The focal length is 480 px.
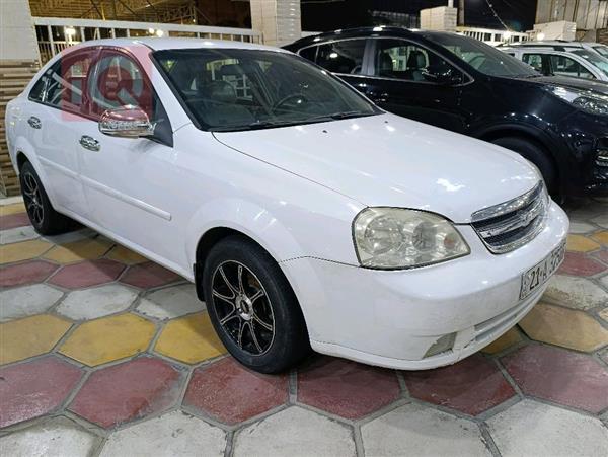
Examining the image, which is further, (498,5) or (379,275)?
(498,5)

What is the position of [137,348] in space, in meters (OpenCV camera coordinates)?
(-0.80, 0.57, 2.33)

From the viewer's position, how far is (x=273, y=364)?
2.00 metres

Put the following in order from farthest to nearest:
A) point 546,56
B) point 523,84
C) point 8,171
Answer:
point 546,56, point 8,171, point 523,84

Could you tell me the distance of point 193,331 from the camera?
8.07 ft

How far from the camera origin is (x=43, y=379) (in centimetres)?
211

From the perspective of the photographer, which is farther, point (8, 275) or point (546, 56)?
point (546, 56)

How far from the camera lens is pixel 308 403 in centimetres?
193

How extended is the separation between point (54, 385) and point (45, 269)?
1.40 metres

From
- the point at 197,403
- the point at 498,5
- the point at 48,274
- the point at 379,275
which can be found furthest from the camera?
the point at 498,5

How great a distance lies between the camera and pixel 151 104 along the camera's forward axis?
235cm

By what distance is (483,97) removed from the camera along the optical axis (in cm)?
397

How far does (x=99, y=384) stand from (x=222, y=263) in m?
0.73

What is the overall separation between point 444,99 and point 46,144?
10.2 ft

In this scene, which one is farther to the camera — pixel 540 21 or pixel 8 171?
pixel 540 21

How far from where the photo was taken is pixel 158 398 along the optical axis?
1974 millimetres

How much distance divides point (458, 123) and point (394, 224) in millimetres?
2828

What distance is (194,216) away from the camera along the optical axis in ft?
6.84

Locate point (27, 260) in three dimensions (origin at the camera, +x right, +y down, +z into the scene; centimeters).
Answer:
(-192, 23, 337)

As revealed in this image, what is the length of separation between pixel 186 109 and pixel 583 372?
2.09 meters

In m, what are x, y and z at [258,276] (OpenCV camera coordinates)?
(-0.17, 0.18, 1.87)

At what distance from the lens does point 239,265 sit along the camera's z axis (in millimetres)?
1987

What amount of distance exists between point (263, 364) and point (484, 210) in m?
1.08
